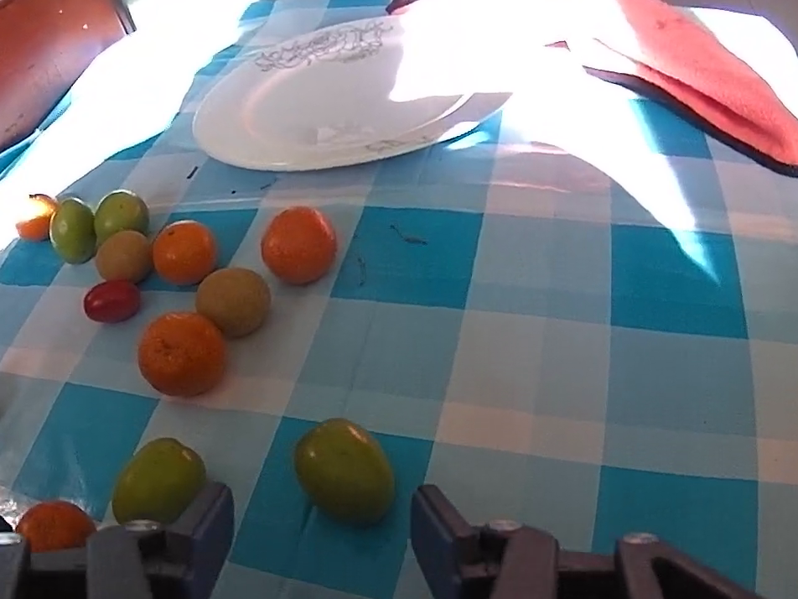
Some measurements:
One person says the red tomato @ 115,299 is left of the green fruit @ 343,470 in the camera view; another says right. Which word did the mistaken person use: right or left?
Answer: right
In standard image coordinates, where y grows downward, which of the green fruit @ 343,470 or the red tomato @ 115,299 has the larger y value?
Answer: the green fruit
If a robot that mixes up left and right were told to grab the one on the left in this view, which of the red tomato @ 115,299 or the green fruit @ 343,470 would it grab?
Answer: the green fruit
